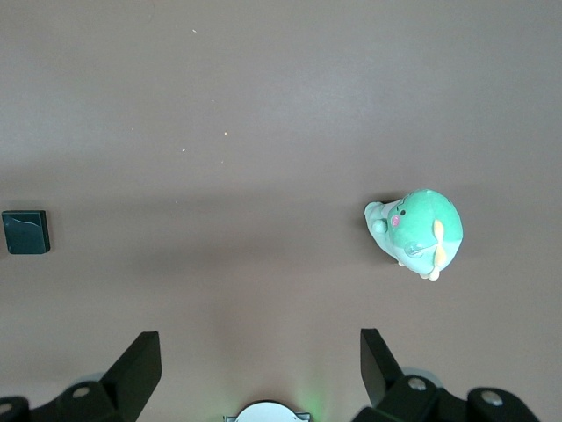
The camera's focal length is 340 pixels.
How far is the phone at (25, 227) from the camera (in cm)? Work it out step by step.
Physical size: about 8.7 cm
Edges: (25, 210), (25, 254)
Size in the image = 254 - 210 = 44 px
Distance = focal length * physical size / size in the image = 340 * 8.7 / 44 = 67.2 cm
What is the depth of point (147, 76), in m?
0.591
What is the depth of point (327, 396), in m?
0.726
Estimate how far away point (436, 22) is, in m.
0.566
